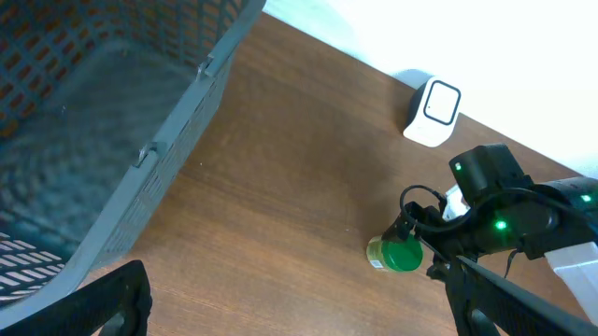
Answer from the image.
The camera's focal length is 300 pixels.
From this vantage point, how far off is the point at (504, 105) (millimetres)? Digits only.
705
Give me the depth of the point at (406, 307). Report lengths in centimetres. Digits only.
56.7
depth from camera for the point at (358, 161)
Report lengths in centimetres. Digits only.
63.7
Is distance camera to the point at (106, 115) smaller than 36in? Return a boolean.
True
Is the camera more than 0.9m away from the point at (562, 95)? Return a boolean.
False
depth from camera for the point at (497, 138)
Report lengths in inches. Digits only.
30.3
